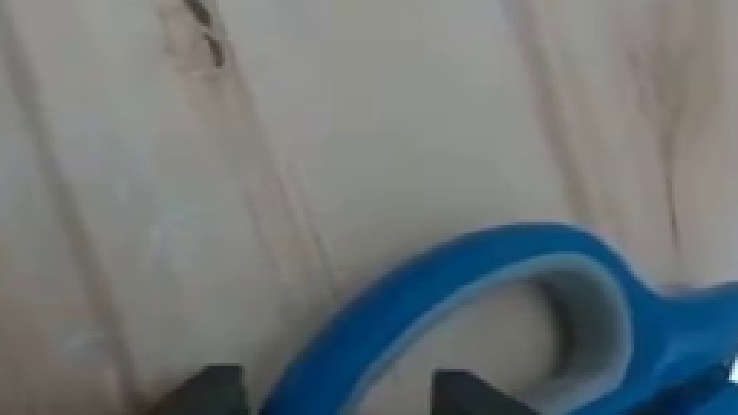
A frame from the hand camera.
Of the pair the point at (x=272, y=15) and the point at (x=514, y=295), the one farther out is the point at (x=514, y=295).
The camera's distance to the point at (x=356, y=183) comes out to 97 millimetres.
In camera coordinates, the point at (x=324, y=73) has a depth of 94 millimetres.
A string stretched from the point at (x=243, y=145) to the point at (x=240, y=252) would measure 10 millimetres.
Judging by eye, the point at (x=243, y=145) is 88 millimetres from the camera.
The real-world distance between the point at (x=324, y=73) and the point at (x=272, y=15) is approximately 8 millimetres.
